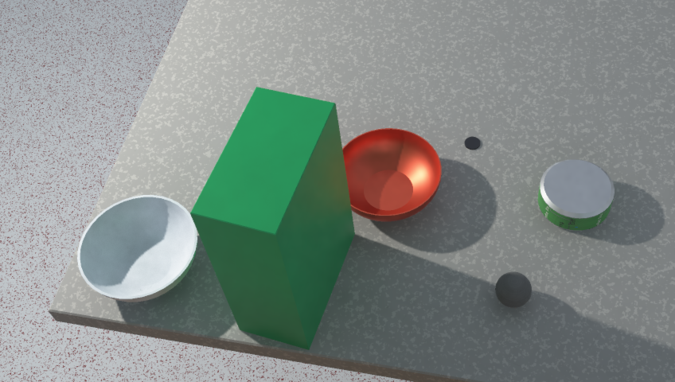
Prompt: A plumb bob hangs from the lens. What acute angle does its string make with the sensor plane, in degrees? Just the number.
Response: 54

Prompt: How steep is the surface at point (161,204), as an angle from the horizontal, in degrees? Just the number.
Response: 73

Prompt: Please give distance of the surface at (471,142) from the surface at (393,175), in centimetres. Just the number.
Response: 11

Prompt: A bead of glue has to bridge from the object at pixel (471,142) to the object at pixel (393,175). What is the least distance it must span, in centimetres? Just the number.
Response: 6

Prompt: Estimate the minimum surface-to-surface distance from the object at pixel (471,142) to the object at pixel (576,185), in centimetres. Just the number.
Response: 10

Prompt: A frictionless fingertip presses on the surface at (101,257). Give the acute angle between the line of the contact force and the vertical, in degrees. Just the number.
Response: 51

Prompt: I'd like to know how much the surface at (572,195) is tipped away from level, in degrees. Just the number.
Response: 0

